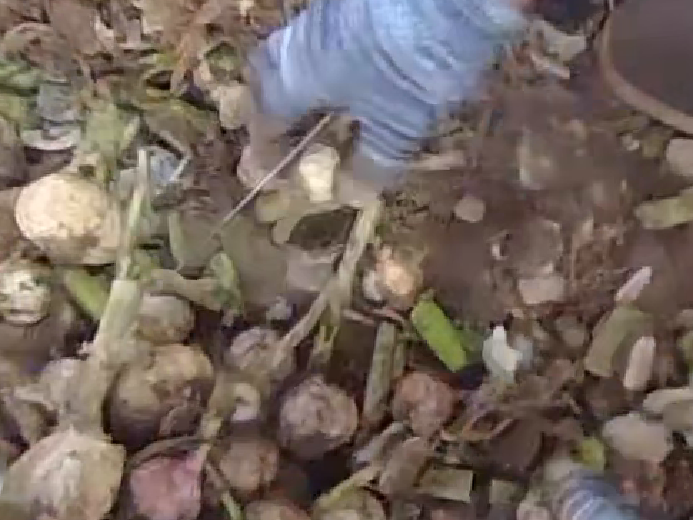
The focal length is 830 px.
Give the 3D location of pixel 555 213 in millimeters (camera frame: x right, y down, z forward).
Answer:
(119, -26, 464)

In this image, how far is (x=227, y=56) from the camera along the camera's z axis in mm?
459

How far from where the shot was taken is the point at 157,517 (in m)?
0.38

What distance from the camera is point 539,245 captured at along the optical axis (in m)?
0.46

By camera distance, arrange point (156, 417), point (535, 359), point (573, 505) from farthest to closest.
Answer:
point (535, 359) → point (156, 417) → point (573, 505)

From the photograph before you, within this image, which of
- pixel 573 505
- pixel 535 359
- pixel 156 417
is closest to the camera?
pixel 573 505

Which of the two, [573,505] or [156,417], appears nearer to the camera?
[573,505]

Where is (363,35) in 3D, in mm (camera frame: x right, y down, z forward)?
(7, -94, 346)

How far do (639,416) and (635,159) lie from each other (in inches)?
5.79

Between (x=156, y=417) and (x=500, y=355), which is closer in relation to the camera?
(x=156, y=417)

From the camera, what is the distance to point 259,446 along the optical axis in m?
0.42

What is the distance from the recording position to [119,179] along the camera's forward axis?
0.47 m

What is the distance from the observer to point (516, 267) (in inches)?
18.04

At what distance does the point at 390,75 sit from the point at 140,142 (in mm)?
183

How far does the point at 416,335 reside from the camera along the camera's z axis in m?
0.46

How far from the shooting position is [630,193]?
469 mm

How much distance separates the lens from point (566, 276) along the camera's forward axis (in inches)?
17.75

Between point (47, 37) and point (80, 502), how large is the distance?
274mm

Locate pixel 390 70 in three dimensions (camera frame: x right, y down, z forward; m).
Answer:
(0.019, -0.080, 0.348)

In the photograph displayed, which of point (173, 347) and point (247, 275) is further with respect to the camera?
point (247, 275)

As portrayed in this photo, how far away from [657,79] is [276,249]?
233 mm

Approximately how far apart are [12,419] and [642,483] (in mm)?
328

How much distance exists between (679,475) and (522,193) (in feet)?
0.57
